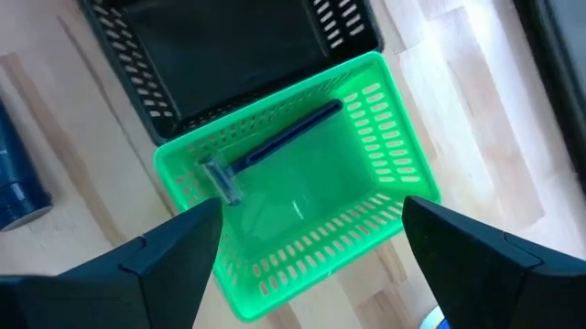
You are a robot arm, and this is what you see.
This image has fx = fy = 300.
Would a small pan to the left move the black basket at pixel (204, 55) closer to the edge of the picture? no
Scanning sideways across the image, starting from which edge, left or right, would the black basket at pixel (204, 55) turn up later? right
